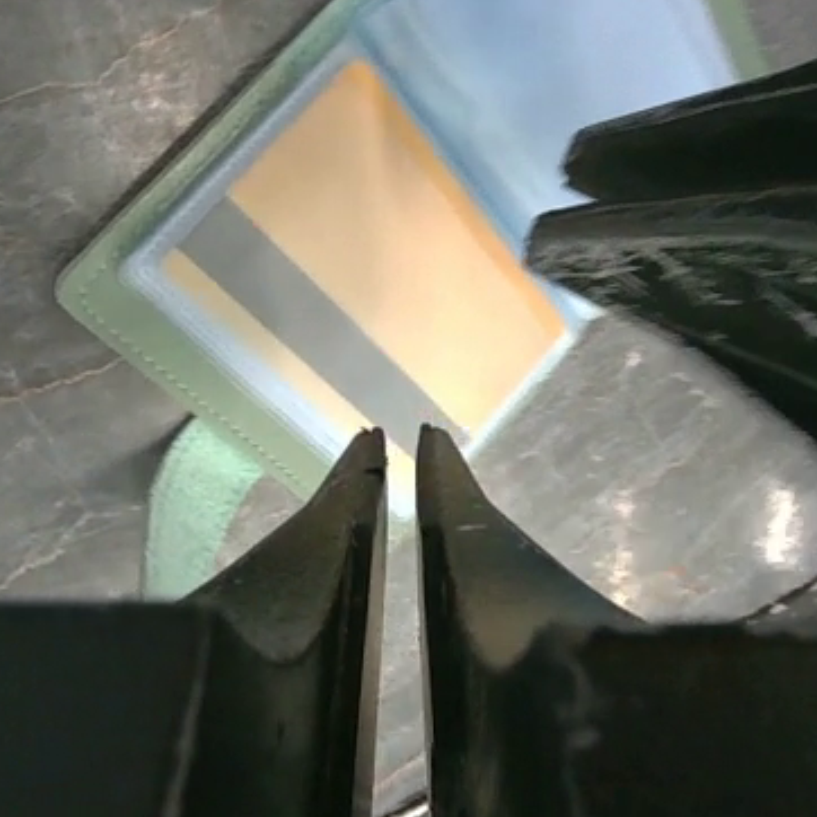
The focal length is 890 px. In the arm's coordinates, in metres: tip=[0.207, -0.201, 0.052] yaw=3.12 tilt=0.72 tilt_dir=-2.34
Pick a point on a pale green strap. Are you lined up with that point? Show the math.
Pale green strap: pixel (204, 481)
Spot straight below the gripper: (303, 380)
Error right in the image ~ -0.021 m
Error up in the image ~ -0.020 m
Image right, in the arm's axes = (cos(yaw), sin(yaw)) = (cos(3.12), sin(3.12)) = (-1.000, 0.022)
Image up, in the arm's axes = (-sin(yaw), cos(yaw)) = (-0.022, -1.000)
Move = error right * image right + error up * image up = -0.021 * (-1.000, 0.022) + (-0.020) * (-0.022, -1.000) = (0.021, 0.020) m
New position = tip + move = (0.207, -0.201) + (0.021, 0.020) = (0.228, -0.181) m
Length of the move = sqrt(0.021**2 + 0.020**2) = 0.029 m
Lined up (within 0.02 m)? 0.029 >= 0.02, so no
